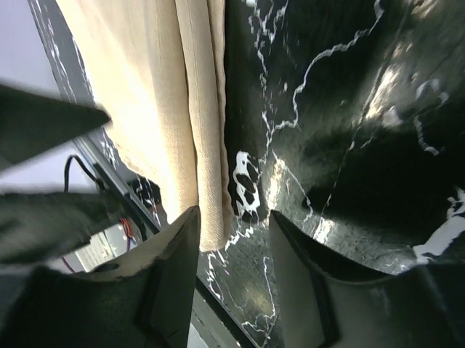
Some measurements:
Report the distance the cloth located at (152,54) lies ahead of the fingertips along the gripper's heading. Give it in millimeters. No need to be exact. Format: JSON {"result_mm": 62}
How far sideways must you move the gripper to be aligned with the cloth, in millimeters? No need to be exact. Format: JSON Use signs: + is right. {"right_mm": -41}
